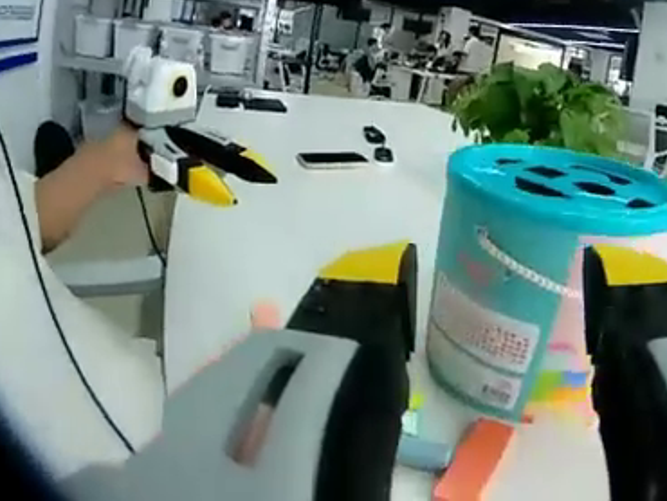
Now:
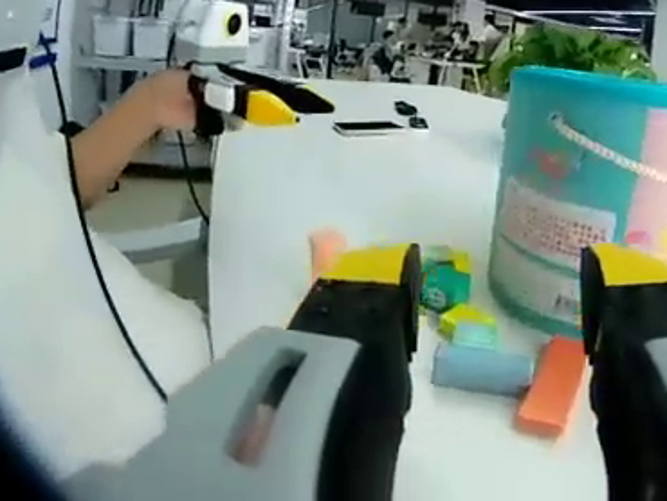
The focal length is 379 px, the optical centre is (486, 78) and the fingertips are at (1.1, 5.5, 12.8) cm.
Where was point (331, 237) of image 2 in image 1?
[269, 311]
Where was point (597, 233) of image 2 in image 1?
[520, 340]
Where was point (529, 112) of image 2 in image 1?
[459, 220]
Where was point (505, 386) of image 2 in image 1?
[425, 465]
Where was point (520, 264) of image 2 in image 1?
[450, 350]
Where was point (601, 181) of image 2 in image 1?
[525, 297]
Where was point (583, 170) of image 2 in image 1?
[508, 285]
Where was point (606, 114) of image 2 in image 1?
[532, 236]
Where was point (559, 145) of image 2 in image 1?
[484, 258]
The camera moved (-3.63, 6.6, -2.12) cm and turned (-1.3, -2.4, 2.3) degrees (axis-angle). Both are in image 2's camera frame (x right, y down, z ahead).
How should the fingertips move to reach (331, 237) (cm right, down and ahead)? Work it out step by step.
In image 1: (269, 311)
Lens distortion: too large to triangulate
Depth by eye ≈ 25.0 cm
Right of the camera ≈ -11.6 cm
Down from the camera ≈ 12.0 cm
Offset = (right, down, depth) - fingertips = (-11.6, 12.0, 25.0) - (1.1, 5.5, 12.8) = (-12.7, 6.5, 12.2) cm
Would closing now pinch that exact spot? no
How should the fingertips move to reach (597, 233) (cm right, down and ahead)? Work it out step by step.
In image 1: (520, 340)
Lens distortion: too large to triangulate
Depth by eye ≈ 23.3 cm
Right of the camera ≈ 7.5 cm
Down from the camera ≈ 10.5 cm
Offset = (right, down, depth) - fingertips = (7.5, 10.5, 23.3) - (1.1, 5.5, 12.8) = (6.4, 5.0, 10.5) cm
Would closing now pinch that exact spot? no
